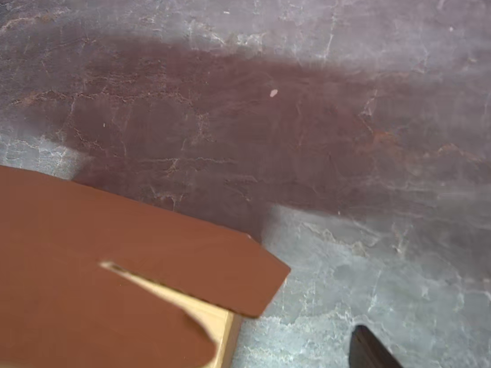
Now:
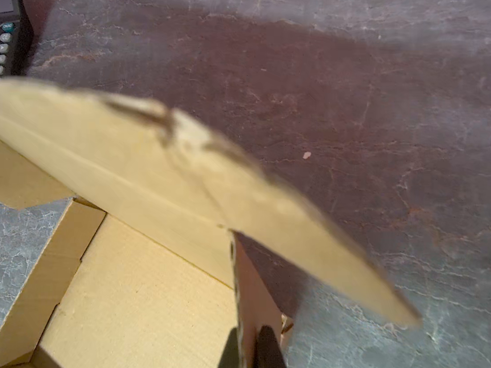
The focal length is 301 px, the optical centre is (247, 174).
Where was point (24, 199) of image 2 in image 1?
moved
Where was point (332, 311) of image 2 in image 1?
[304, 237]
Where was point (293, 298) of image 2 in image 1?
[267, 229]
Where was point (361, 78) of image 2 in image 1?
[323, 11]
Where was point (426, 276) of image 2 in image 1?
[391, 194]
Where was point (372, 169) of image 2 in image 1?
[337, 99]
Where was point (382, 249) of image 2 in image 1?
[349, 174]
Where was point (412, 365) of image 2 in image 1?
[379, 276]
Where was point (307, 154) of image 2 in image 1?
[274, 92]
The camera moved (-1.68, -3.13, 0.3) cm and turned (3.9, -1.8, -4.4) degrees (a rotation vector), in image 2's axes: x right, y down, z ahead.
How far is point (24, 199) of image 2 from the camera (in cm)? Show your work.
Match in image 1: it moved, so can't triangulate
Depth by eye ~ 22.5 cm
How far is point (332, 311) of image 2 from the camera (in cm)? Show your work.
Match in image 1: (304, 237)
Lens distortion: small, but non-square pixels can throw off triangulation
Depth by eye ~ 22.5 cm
